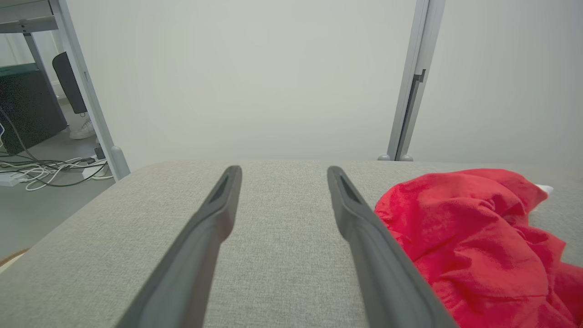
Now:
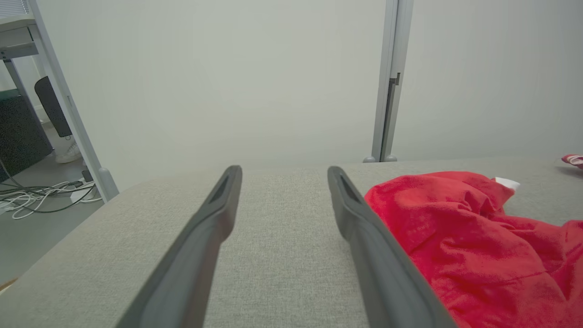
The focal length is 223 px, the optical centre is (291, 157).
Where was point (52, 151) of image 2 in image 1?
[66, 127]
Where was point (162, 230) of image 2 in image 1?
[174, 213]
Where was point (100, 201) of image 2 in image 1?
[111, 179]
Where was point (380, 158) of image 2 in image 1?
[396, 157]
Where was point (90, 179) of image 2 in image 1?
[102, 157]
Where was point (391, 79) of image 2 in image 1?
[415, 75]
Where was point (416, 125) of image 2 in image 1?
[436, 126]
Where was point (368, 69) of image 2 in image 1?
[392, 63]
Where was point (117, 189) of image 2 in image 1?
[128, 169]
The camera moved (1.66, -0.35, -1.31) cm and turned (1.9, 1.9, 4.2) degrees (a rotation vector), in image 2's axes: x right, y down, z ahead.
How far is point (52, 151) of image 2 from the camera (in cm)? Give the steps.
Match in image 1: (66, 127)
Lens distortion: too large to triangulate
Depth by eye ≈ 186.4 cm
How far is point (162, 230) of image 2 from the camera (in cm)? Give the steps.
Match in image 1: (174, 213)
Lens distortion: small
Corrected for the turn = (174, 213) rotated by (-1.9, -1.9, -4.2) degrees = (168, 231)
Disparity in x = 168 − 162 = 6 px, too small to triangulate
Depth by eye ≈ 31.2 cm
